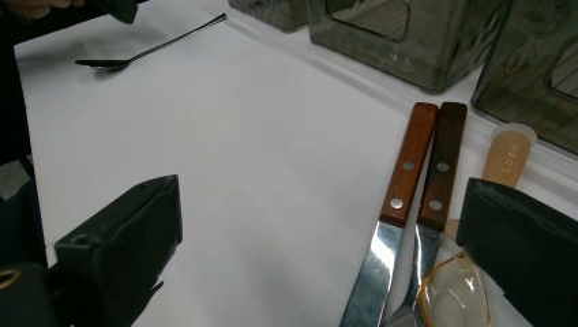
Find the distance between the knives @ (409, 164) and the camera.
Approx. 0.166 metres
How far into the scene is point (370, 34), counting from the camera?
Approx. 0.232 metres
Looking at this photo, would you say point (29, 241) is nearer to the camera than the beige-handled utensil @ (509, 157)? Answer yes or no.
No
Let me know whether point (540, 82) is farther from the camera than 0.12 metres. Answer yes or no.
Yes
